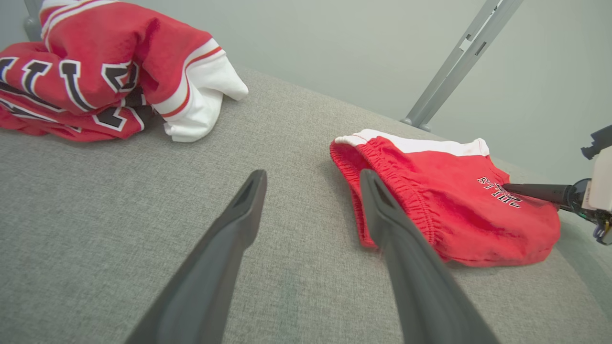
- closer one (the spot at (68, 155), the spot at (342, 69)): spot at (68, 155)
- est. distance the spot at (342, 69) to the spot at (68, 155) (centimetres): 60.8
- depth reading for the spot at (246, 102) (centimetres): 28.4
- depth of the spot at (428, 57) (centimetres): 60.1
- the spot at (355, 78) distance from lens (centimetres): 65.4
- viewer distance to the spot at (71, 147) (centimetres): 17.8
